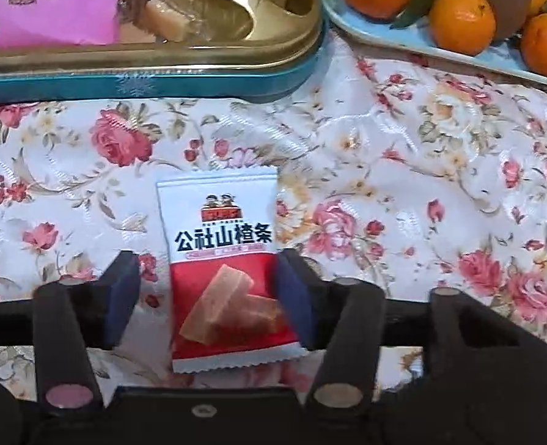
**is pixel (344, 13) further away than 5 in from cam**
Yes.

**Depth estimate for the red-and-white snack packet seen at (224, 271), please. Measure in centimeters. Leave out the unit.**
16.3

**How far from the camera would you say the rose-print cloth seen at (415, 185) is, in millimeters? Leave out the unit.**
207

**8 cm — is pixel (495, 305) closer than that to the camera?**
No.

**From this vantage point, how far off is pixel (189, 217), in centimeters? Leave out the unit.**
16.9

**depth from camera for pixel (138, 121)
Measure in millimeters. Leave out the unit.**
182

